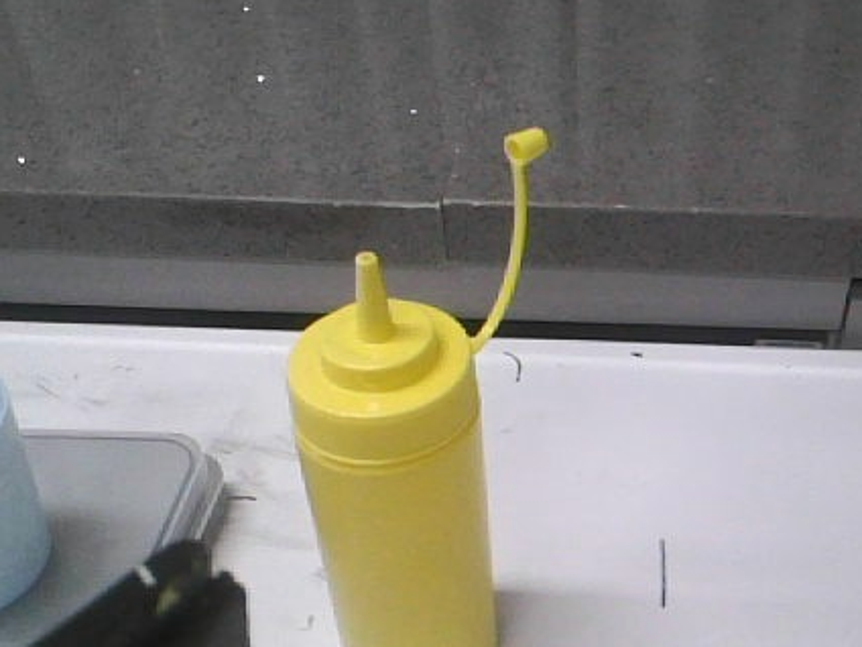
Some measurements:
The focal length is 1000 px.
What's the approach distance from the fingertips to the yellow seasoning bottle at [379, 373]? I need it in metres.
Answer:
0.18
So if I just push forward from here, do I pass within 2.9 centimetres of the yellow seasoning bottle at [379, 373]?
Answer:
no
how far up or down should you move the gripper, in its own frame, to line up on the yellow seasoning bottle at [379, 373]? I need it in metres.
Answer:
0.05 down
